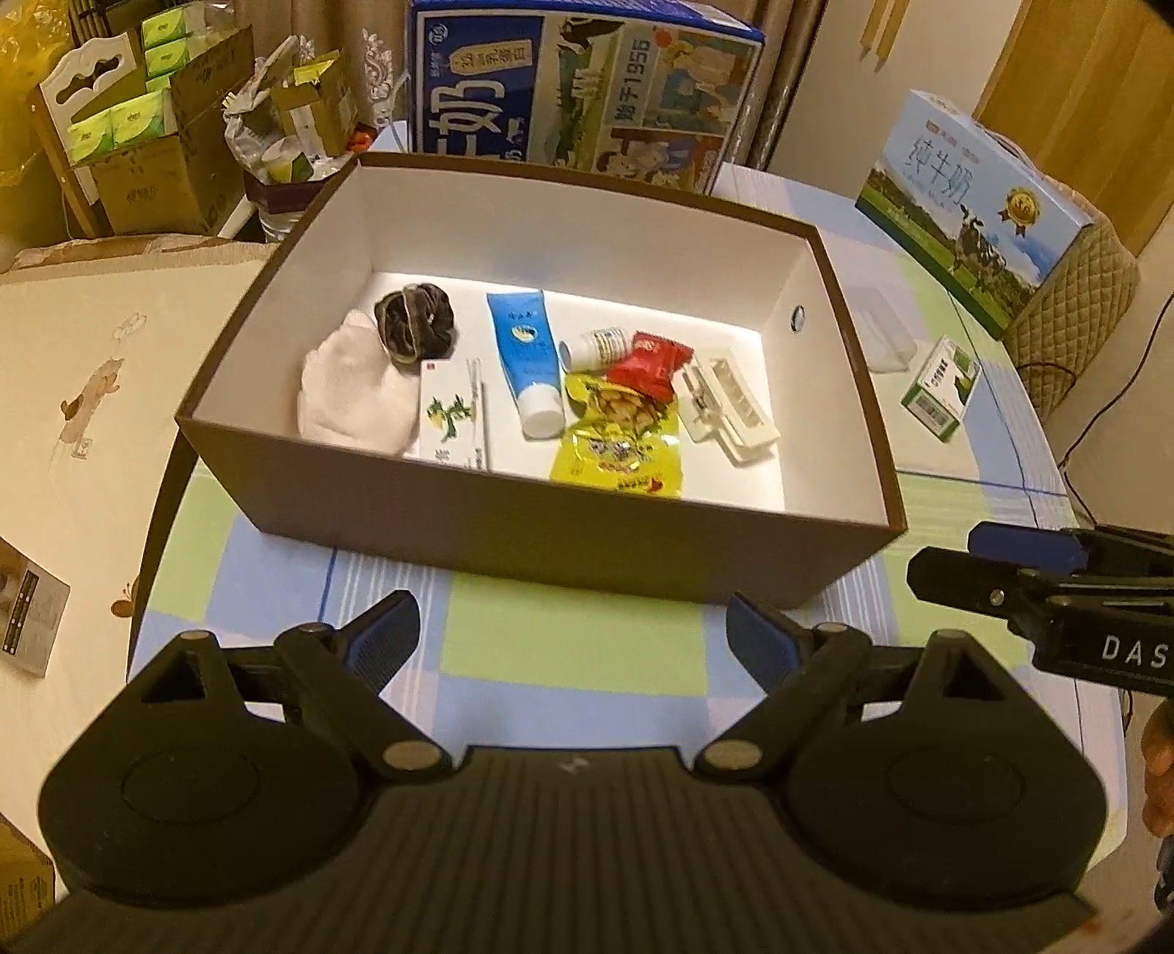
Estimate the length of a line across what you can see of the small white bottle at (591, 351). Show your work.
Actual span ~ 5.3 cm
Edges: (561, 362), (631, 338)
Apparent span = sqrt((631 - 561)**2 + (362 - 338)**2) = 74 px
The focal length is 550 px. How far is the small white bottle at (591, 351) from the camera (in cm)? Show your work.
Distance from the camera = focal length * actual span / apparent span = 550 * 5.3 / 74 = 39.4 cm
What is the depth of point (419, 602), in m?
0.288
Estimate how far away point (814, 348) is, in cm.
33.6
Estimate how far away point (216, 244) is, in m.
0.821
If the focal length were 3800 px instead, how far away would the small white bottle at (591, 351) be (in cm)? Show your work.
Distance from the camera = focal length * actual span / apparent span = 3800 * 5.3 / 74 = 272.2 cm
